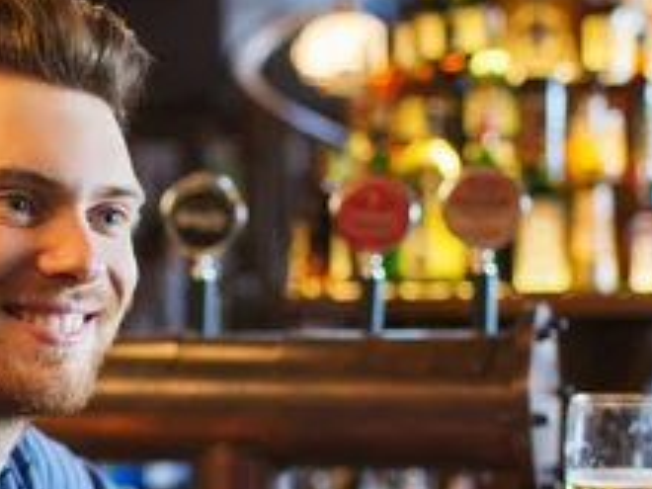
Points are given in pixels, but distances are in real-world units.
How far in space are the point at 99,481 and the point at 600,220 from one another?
105 inches

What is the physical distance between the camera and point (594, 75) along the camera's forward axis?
13.8 feet

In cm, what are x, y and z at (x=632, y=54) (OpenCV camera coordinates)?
(76, -47, 429)

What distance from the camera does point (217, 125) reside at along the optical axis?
10756mm

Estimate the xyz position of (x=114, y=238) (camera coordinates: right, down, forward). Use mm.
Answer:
(-161, -5, 1253)

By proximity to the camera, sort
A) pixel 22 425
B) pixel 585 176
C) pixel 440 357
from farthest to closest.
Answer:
pixel 585 176
pixel 440 357
pixel 22 425

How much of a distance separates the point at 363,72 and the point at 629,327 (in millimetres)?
1539

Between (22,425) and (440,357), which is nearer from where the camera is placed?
(22,425)

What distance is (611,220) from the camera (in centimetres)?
412

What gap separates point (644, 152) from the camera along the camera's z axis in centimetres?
419

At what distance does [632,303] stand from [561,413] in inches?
77.1

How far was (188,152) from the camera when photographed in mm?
11692

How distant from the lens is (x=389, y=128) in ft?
15.7

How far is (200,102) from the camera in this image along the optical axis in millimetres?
10297

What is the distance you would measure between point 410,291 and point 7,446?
2753 mm

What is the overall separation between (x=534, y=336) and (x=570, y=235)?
2298 millimetres

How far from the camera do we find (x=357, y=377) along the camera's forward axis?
1.84 m

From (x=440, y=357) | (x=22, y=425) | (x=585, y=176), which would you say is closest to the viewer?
(x=22, y=425)

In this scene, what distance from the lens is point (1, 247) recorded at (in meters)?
1.17

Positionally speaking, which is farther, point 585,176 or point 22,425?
point 585,176

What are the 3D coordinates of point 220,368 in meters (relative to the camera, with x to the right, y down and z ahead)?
(-0.12, 0.14, 1.88)

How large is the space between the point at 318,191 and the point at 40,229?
373 centimetres
